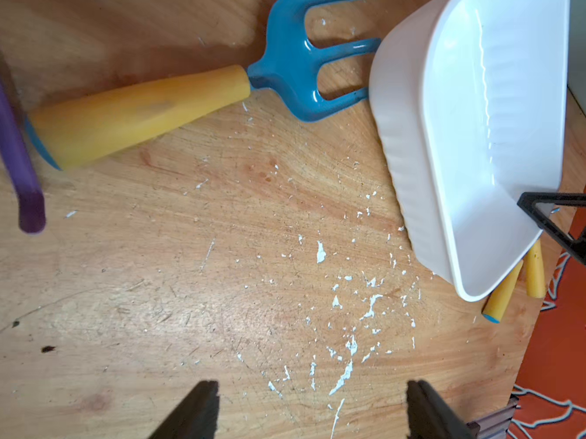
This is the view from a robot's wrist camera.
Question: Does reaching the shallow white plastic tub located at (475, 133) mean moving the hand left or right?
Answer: right

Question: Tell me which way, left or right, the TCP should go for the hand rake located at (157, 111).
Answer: left

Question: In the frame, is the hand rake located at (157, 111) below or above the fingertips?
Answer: above

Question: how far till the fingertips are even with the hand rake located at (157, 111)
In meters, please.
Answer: 0.090 meters

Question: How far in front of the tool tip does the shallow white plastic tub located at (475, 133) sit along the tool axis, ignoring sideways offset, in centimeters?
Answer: 27.5 centimeters

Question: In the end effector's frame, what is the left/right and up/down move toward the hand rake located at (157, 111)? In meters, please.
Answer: left: 0.074 meters, up: 0.071 meters

